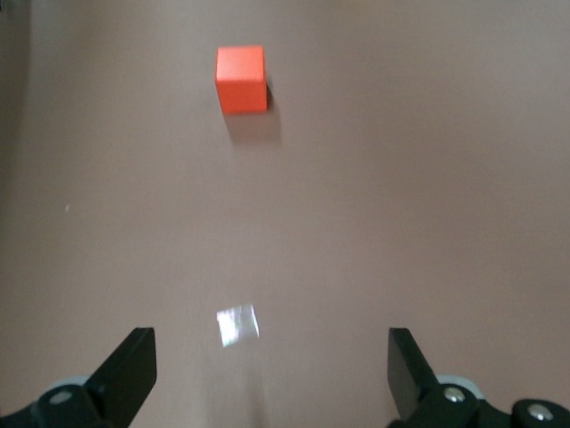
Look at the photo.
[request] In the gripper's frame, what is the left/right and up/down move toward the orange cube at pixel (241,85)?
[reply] 4.8 cm left; 14.4 cm up
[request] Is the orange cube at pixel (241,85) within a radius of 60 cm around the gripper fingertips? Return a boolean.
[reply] True
